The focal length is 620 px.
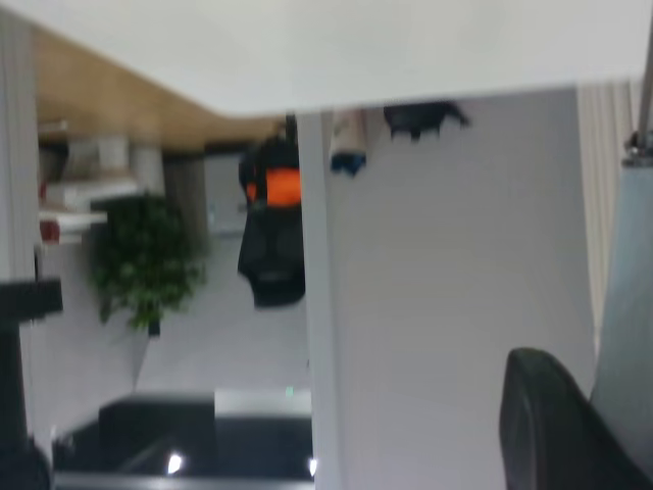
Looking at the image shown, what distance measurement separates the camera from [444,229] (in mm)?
1393

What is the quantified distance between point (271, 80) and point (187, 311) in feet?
12.980

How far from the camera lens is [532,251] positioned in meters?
1.339

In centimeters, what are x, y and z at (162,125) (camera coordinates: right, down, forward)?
(-93.4, -70.0, 344.2)

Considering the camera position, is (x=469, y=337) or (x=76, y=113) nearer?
(x=469, y=337)

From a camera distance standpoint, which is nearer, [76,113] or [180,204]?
[76,113]

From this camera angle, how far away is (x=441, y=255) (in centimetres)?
140.3

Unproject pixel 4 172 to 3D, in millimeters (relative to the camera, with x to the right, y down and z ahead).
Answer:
(-637, -156, 1224)

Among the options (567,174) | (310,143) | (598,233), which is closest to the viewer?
(598,233)

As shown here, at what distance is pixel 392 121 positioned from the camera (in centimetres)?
134.4

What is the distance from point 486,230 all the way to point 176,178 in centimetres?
315.7

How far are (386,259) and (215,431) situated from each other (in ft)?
10.453

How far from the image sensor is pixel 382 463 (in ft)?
4.946

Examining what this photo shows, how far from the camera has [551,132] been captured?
4.246ft

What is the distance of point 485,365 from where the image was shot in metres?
1.406

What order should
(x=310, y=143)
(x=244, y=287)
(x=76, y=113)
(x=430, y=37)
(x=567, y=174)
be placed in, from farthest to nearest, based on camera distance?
(x=244, y=287), (x=76, y=113), (x=310, y=143), (x=567, y=174), (x=430, y=37)

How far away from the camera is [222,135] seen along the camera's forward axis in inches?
147.37

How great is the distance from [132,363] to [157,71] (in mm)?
4345

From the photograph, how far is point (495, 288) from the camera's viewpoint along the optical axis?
1.375m

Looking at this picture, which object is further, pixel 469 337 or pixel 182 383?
pixel 182 383

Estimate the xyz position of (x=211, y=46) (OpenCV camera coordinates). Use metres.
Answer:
(-0.079, -0.134, 0.409)

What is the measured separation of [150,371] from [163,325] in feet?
1.201

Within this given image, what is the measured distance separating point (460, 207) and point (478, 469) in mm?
600
